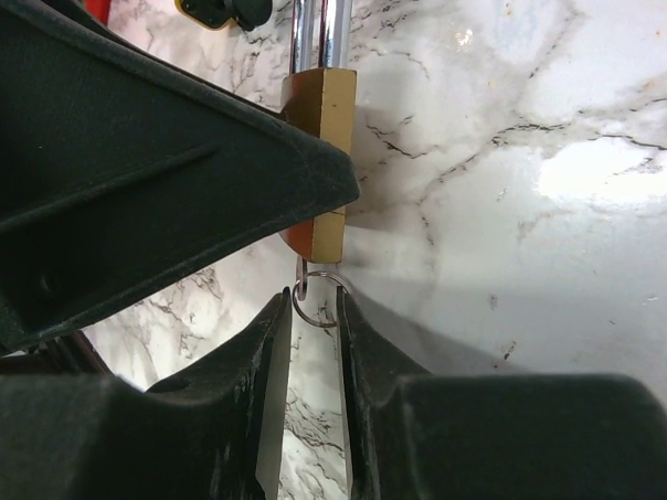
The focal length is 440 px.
If you stretched a string from the spot at pixel <556, 64> straight to the spot at pixel <240, 192>, how long would it be? Tell me briefly.
About 0.086 meters apart.
What depth would a depth sensor at the camera report for the spot at pixel <110, 230>? Tell me briefly.
Maybe 0.092 meters.
How far from the camera would you say the spot at pixel <556, 64> is? Answer in a sentence.
That's 0.110 meters.
Looking at this photo, would you say the spot at pixel <538, 274> is nearer to the camera than the spot at pixel <369, 358>? Reply YES or NO.
NO
